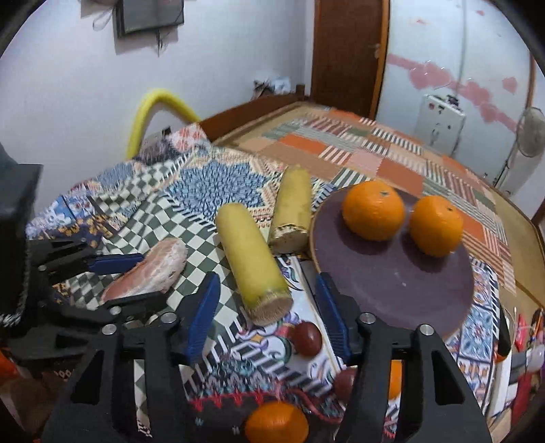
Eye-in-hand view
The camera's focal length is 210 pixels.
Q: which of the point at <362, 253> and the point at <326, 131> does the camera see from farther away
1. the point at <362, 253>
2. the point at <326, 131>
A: 2
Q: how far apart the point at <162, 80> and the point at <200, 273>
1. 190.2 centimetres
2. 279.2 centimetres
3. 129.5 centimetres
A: 3
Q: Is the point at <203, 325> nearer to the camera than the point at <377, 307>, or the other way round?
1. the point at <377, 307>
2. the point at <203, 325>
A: 2
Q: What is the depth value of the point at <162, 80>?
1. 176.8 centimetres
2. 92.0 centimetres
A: 2
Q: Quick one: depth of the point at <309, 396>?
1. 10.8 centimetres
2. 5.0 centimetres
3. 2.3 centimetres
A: 1
